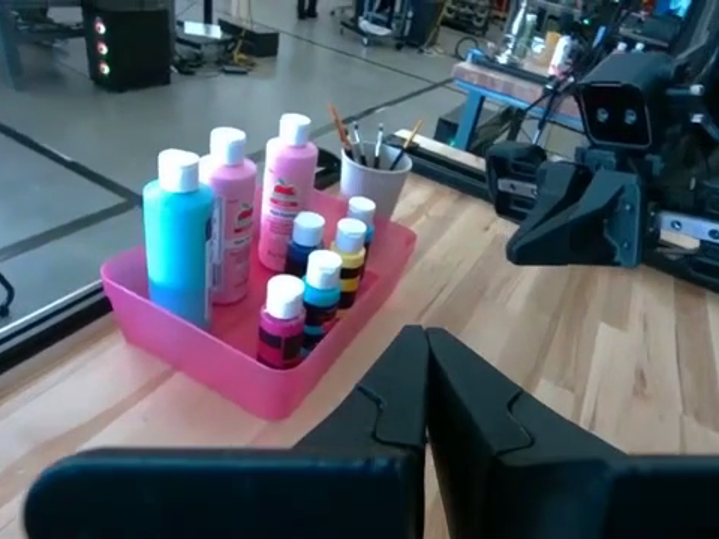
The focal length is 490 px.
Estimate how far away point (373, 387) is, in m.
0.076
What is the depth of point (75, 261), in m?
1.746
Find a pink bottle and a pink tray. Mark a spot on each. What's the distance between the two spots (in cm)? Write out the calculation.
Pink bottle: at (228, 171), depth ≈ 39.8 cm
Pink tray: at (214, 354), depth ≈ 35.3 cm
Difference across the image ≈ 14.3 cm
Depth difference = 39.8 - 35.3 = 4.5 cm
Total distance = √(difference across the image² + depth difference²) = √(14.3² + 4.5²) = 15.0 cm
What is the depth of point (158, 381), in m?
0.384
